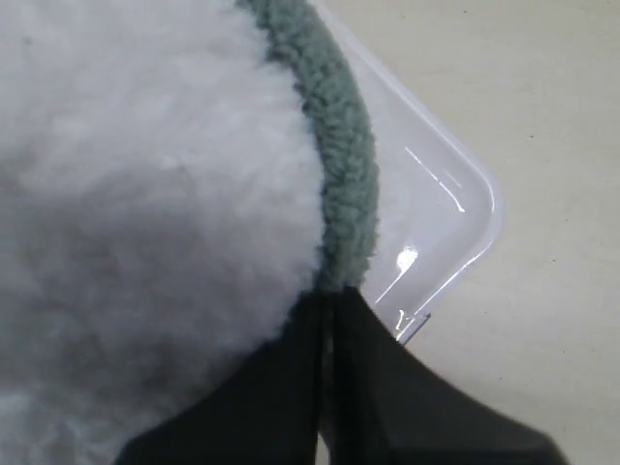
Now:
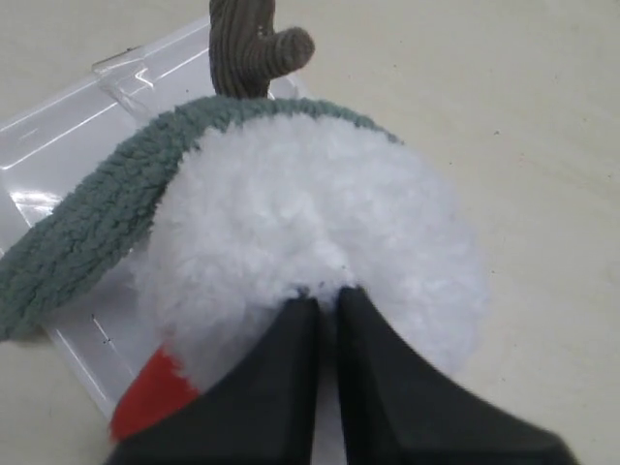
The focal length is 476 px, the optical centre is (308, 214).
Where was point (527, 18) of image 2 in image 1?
out of view
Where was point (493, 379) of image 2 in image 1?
[530, 275]
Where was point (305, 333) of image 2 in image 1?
on the gripper
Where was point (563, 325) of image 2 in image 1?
[615, 202]
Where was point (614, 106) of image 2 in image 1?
out of view
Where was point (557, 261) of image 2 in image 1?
[603, 127]
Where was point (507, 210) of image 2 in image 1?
[533, 74]
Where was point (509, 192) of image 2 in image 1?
[534, 51]
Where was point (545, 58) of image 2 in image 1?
out of view
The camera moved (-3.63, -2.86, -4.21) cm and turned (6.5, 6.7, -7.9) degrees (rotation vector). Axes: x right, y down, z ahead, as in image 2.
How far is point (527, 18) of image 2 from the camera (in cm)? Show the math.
In image 1: out of view, so can't triangulate
Estimated depth ≈ 37.4 cm
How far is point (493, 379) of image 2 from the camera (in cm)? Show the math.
In image 1: (530, 275)
Lens distortion: small
With the camera's turn undone = (530, 275) rotated by (-6.5, -6.7, 7.9) degrees = (456, 353)
Shift in x = 456 - 493 = -37 px
Pixels from centre = 456 - 308 = 148 px
Depth = (focal length × move right - pixels from centre × move ahead) / shift = (476 × (-3.63) - 148 × (-4.21)) / (-37) = (-1727.88 - (-623.08)) / (-37) = -1104.8 / (-37) = 29.9 cm
